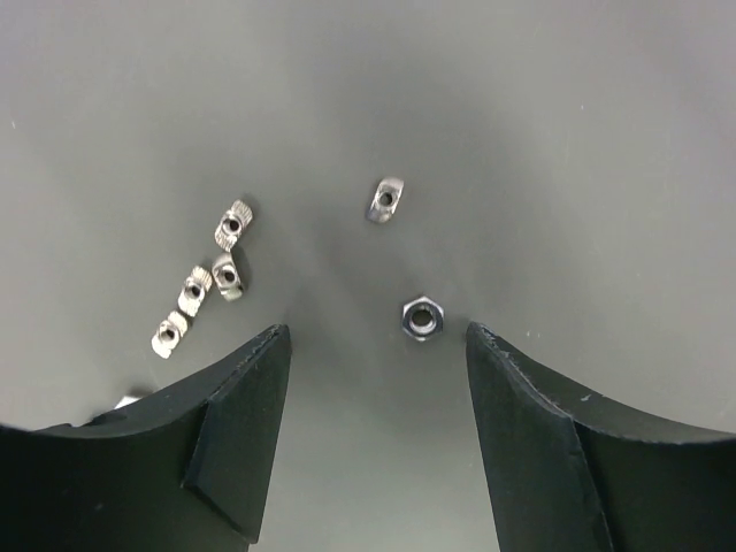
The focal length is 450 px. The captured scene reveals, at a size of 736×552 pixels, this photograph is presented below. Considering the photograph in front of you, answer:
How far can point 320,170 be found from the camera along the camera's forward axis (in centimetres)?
14.5

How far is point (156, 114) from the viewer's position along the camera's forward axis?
143 millimetres

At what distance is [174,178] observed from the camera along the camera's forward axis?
145 millimetres

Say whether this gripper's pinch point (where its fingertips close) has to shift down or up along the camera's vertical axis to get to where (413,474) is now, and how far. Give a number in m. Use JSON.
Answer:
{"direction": "down", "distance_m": 0.050}

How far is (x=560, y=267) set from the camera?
148mm

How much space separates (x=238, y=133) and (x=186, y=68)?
26 mm

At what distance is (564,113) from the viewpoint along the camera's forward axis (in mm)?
143

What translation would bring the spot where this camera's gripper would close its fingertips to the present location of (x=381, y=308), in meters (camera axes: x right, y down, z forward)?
(0.001, -0.009, 0.001)

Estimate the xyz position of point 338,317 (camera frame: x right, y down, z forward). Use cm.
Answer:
(-1.2, 1.4, 15.0)

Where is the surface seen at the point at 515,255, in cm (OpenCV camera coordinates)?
(4.7, -0.7, 14.8)

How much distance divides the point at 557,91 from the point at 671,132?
0.130ft

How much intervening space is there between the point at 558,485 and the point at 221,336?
0.114 m

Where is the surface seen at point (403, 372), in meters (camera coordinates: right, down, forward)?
(0.010, 0.032, 0.152)

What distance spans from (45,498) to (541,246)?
0.139m

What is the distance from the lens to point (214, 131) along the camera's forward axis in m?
0.143

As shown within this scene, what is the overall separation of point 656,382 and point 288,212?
13.7 centimetres

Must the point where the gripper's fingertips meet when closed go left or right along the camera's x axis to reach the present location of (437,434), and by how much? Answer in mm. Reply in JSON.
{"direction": "right", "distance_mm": 21}

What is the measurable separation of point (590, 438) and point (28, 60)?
0.185 meters

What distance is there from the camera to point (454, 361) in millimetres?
152

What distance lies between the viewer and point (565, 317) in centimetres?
15.0

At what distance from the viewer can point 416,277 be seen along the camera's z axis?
0.149 m

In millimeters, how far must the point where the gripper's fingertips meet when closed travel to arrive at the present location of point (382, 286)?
16
